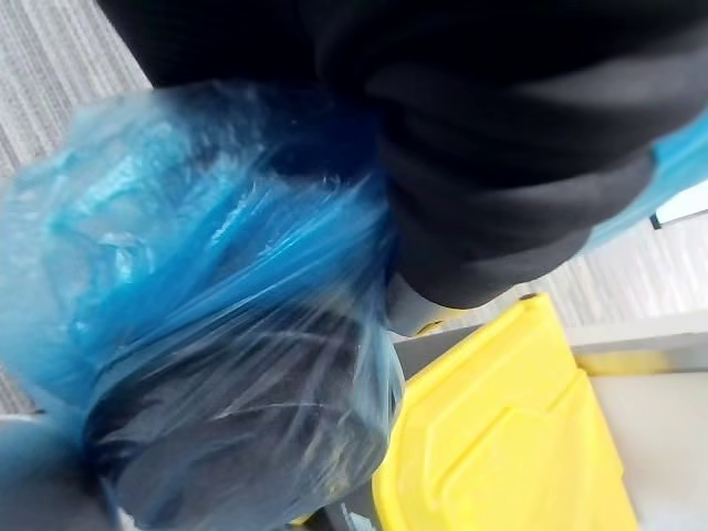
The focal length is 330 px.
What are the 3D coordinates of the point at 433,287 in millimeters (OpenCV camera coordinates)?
(17, 3, 79)

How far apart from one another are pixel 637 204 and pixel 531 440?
28.0 cm

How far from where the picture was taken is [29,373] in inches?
5.24

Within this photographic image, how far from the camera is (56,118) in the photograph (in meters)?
0.515

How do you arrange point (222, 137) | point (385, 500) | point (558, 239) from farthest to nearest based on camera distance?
point (385, 500) → point (222, 137) → point (558, 239)

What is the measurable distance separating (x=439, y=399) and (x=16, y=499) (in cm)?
24.9

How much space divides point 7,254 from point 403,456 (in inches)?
9.80

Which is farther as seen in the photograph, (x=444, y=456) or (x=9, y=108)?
(x=9, y=108)

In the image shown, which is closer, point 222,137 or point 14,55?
point 222,137

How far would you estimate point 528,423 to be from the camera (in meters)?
0.312

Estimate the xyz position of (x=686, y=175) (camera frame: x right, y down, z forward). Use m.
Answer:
(0.094, -0.029, 0.096)

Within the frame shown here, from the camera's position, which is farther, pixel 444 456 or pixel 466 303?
pixel 444 456

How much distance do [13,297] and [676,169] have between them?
0.225 metres

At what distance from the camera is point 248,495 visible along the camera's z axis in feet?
0.296

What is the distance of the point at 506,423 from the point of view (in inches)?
11.68

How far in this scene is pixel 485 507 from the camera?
10.16 inches

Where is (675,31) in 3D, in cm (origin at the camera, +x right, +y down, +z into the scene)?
(3.7, -2.9, 3.8)

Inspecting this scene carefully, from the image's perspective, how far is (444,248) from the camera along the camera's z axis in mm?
72

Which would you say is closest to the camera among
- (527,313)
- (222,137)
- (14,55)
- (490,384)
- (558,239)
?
(558,239)

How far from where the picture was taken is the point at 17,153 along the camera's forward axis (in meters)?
0.480

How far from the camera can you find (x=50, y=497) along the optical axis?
104 mm

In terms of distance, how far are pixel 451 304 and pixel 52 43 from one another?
0.788 meters
